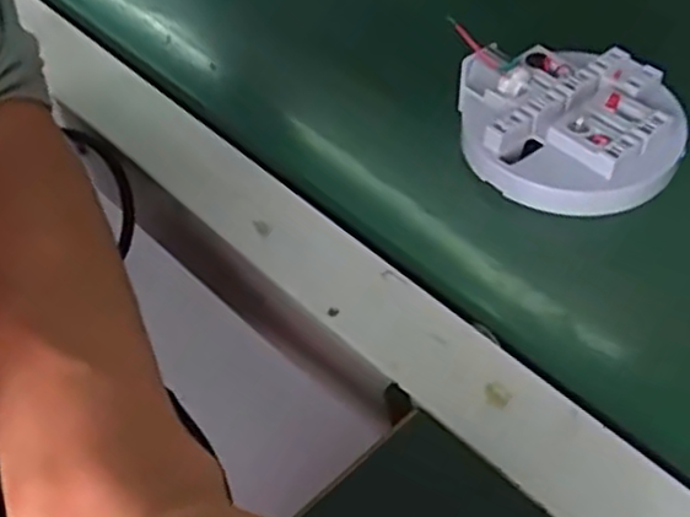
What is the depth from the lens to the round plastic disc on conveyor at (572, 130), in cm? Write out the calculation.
Opposite edges: (460, 130), (688, 130)
Physical size across the view ≈ 10.7 cm
Size in pixels = 688 - 460 = 228 px
Focal length ≈ 790 px
Distance = focal length × physical size / size in pixels = 790 × 10.7 / 228 = 37.1 cm
